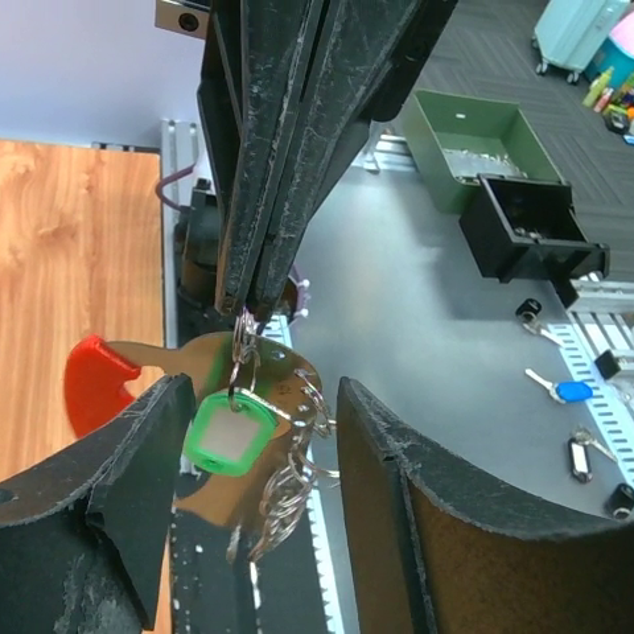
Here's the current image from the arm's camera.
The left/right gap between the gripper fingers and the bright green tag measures 0.8cm left.
